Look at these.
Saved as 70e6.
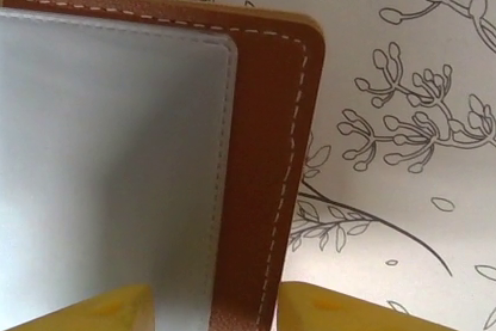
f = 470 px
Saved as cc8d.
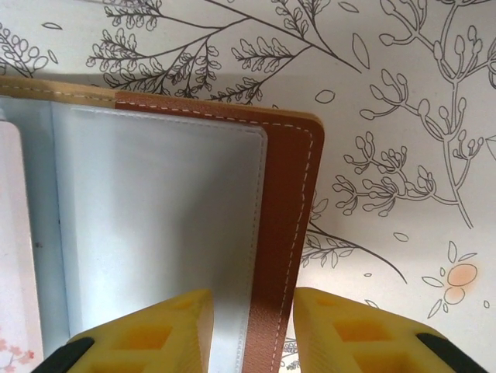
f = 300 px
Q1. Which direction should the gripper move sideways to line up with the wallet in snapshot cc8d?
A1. Left.

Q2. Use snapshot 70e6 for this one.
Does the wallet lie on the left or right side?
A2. Left.

